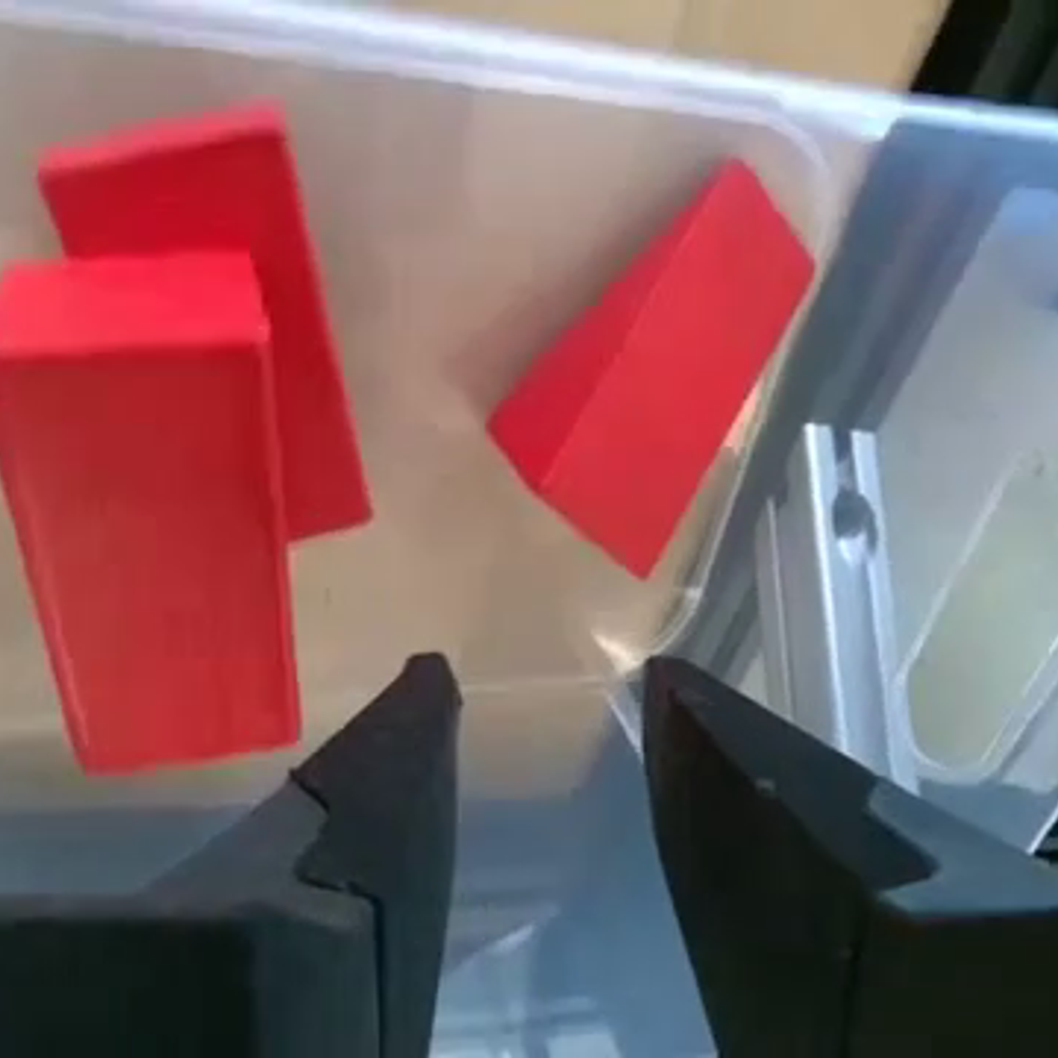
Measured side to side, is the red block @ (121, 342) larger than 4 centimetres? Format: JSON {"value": false}
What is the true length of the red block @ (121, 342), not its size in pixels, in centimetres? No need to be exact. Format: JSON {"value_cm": 6}
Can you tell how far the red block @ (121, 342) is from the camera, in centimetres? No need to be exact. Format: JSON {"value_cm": 10}
